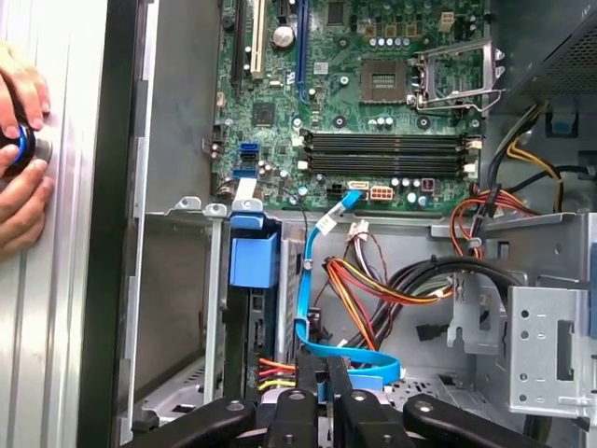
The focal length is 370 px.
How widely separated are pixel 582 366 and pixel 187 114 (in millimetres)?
305

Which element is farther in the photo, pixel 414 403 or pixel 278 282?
pixel 278 282

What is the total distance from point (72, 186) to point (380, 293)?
13.38 inches

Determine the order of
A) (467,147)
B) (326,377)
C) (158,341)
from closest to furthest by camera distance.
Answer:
(326,377) < (158,341) < (467,147)

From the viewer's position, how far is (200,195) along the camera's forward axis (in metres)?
0.33

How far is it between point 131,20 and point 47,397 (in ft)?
1.27

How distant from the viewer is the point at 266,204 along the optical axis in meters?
0.34

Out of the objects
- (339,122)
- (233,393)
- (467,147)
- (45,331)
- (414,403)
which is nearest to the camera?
(414,403)

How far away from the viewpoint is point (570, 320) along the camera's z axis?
173mm

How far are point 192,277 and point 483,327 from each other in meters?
0.24

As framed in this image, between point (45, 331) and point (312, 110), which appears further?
point (45, 331)

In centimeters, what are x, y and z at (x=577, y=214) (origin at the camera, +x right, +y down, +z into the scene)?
(14.0, -0.7, 18.3)

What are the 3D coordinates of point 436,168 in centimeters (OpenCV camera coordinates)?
(11.9, -5.2, 31.9)

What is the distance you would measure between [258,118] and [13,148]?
0.803 feet

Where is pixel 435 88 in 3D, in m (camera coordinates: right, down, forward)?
(0.122, -0.126, 0.327)

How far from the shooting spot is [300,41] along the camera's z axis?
0.34 metres

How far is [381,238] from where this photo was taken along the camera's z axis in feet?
1.11

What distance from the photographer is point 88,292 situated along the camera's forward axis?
19.4cm

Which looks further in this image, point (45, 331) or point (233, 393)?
point (45, 331)

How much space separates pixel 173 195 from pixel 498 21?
30.8 cm

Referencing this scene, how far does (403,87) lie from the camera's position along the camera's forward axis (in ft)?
1.08

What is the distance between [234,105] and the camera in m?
0.35

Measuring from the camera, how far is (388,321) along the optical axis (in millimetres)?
281
